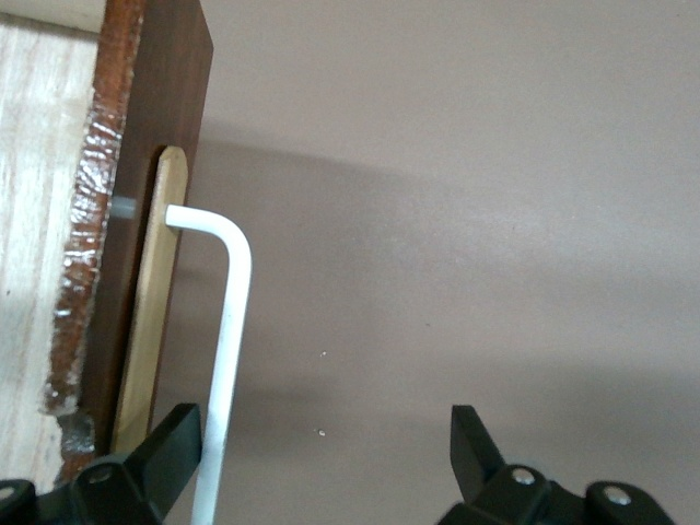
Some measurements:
How far back from the lens is pixel x=84, y=361?
Options: 10.3 cm | 21.8 cm

10.3 cm

How far back from the lens is pixel x=263, y=248?
Options: 18.6 cm | 29.5 cm

29.5 cm

Tell me which of pixel x=154, y=36 and pixel x=672, y=188 sits nearer to the lens.
Options: pixel x=154, y=36 | pixel x=672, y=188

pixel x=154, y=36

Need depth of pixel x=628, y=273 from the camera.
Options: 71.8 cm | 21.4 cm | 48.0 cm | 32.1 cm

32.1 cm

What is the distance between the camera and pixel x=313, y=53?
Options: 30.4 cm | 284.9 cm | 135.2 cm | 64.1 cm

30.4 cm

From this vantage point, how far off is pixel x=391, y=424?
Options: 57.3 cm | 29.9 cm

29.9 cm

